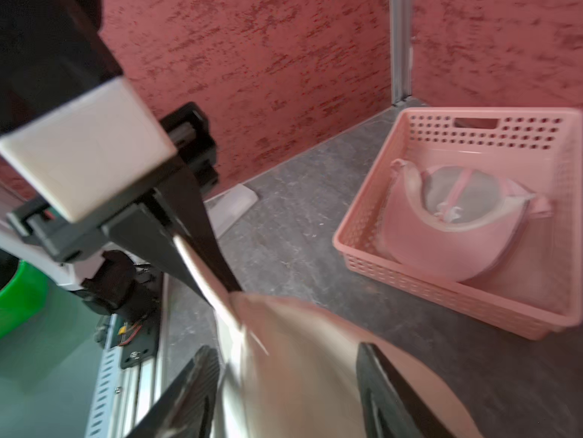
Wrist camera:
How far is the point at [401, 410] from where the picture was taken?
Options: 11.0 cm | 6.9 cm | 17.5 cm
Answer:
6.9 cm
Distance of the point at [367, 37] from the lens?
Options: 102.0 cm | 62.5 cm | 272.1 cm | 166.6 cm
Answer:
62.5 cm
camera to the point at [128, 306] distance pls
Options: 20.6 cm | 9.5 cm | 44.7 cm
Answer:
44.7 cm
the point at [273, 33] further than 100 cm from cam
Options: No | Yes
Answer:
No
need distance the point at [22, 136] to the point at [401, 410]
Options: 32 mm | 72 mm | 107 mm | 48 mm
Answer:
107 mm
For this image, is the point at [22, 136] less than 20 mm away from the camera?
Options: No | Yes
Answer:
No
